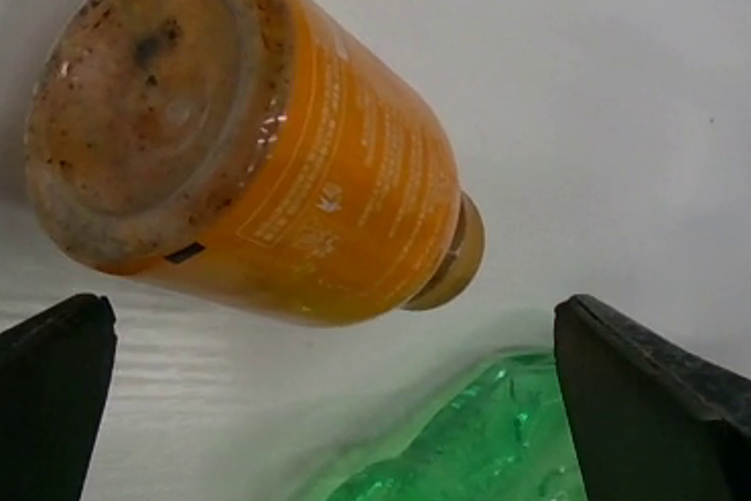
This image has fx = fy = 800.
I need the approach-axis distance from the fingertips to the bottle located at x=226, y=153. In mm, please. Roughly is fine. Answer: 6 mm forward.
On which side, left or right, of the fingers is the bottle located at x=226, y=153? Answer: From what I can see, left.
